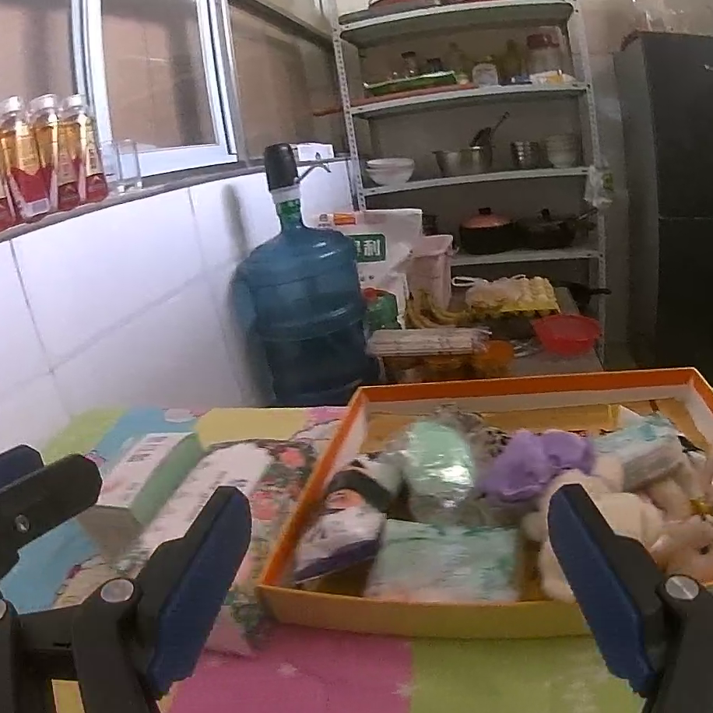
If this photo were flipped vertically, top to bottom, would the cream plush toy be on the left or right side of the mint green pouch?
Right
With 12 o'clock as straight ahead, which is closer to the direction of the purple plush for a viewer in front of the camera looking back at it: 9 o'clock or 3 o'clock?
9 o'clock
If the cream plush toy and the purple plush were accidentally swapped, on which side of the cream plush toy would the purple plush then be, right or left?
Right
